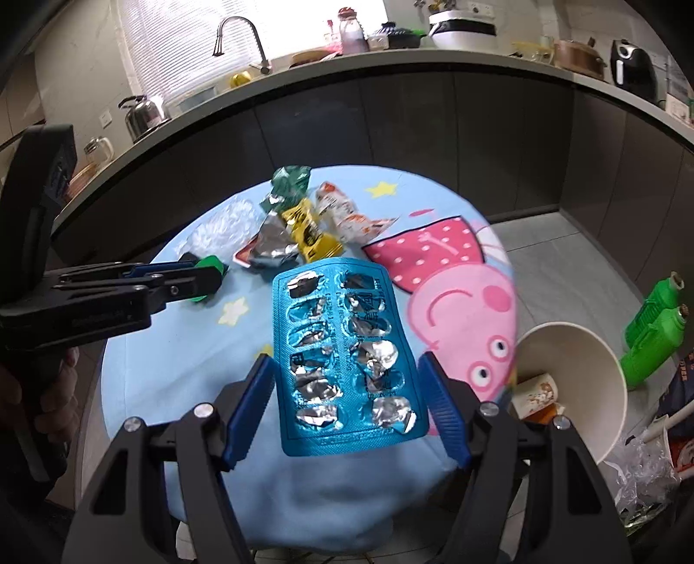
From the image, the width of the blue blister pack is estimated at 61 mm.
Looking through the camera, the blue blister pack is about 106 mm away.
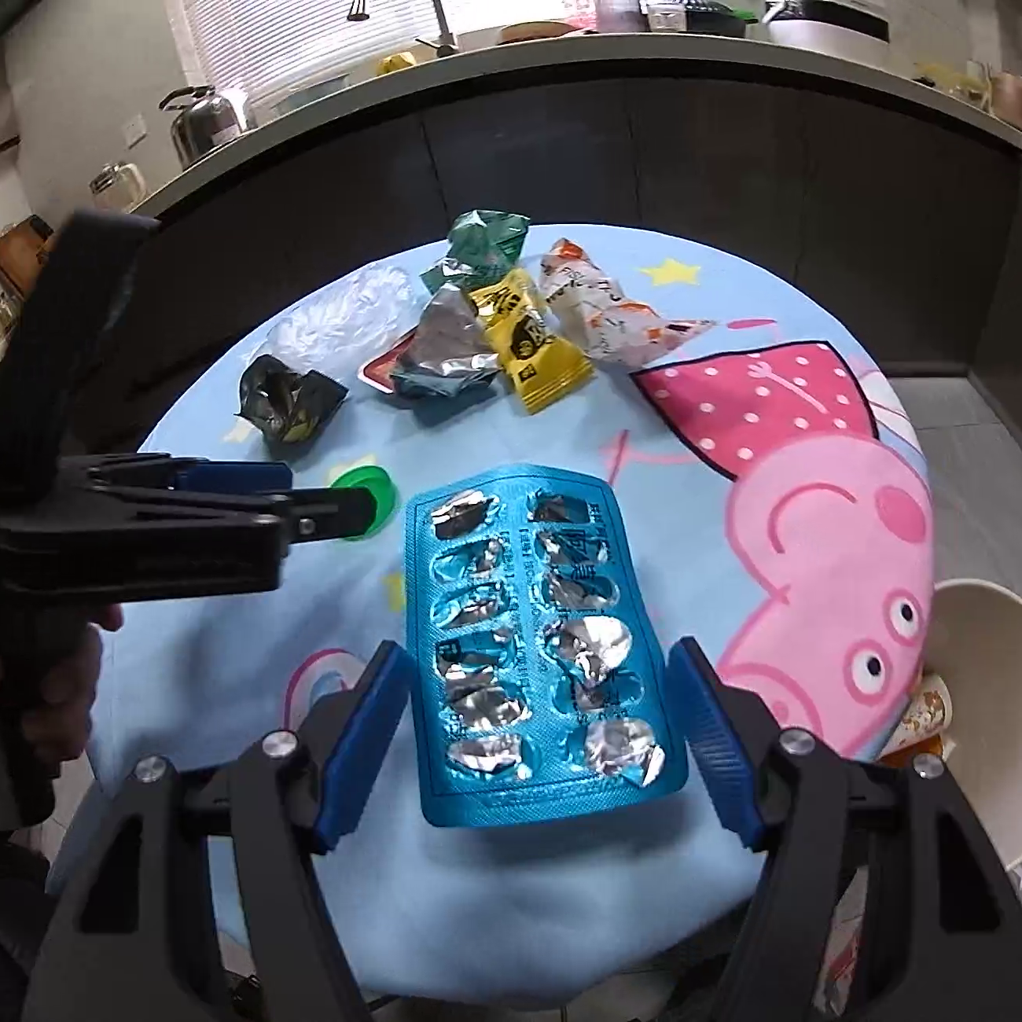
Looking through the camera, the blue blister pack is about 107 mm away.
